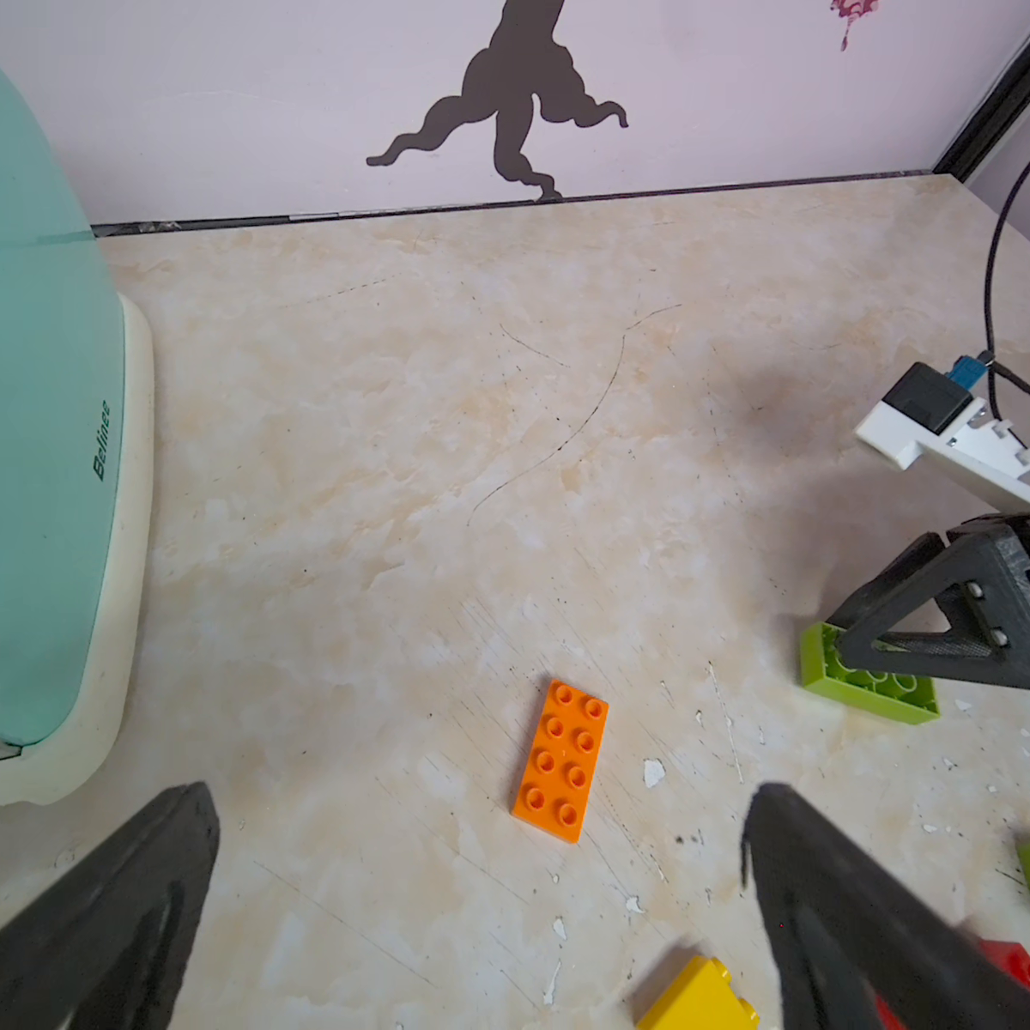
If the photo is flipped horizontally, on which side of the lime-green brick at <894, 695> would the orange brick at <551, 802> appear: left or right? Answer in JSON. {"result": "right"}
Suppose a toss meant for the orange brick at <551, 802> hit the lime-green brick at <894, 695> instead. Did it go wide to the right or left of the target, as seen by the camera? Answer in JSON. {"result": "right"}
